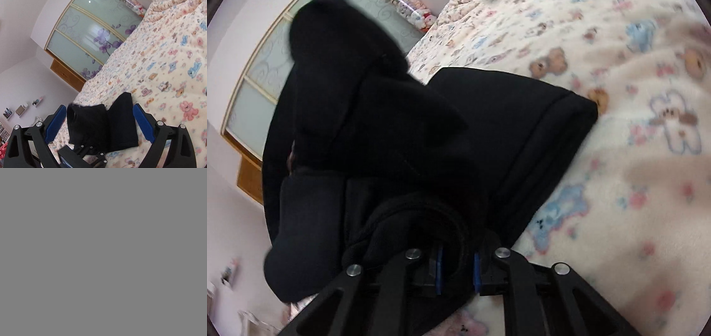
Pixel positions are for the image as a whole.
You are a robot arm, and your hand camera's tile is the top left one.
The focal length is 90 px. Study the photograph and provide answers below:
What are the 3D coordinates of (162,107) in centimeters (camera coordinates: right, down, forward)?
(13.7, 5.5, 17.2)

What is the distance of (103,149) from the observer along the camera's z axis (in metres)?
0.204

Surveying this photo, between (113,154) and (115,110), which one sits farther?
(115,110)

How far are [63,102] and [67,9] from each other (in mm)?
2956

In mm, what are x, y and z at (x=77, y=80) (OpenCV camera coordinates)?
(-961, -130, 3192)

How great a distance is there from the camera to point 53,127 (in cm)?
7.3

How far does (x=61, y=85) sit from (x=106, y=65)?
9.008 ft

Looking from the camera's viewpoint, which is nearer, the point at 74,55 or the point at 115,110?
the point at 115,110

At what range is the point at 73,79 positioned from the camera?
3.330 meters

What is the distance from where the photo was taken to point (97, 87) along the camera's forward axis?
87.9 cm

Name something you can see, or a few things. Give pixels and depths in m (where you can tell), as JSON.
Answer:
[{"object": "bedspread", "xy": [173, 72], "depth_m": 0.195}, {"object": "pants", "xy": [104, 125]}]

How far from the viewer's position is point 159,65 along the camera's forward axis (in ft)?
0.890

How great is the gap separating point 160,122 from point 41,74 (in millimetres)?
3757

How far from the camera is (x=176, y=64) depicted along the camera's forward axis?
19.3 cm

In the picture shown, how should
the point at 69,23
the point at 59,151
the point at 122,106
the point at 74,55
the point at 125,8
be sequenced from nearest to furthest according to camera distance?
the point at 59,151
the point at 122,106
the point at 125,8
the point at 69,23
the point at 74,55

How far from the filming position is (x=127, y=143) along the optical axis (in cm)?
17.1

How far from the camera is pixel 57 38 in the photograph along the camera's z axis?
6.924ft

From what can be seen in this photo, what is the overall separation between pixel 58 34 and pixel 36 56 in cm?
203.7
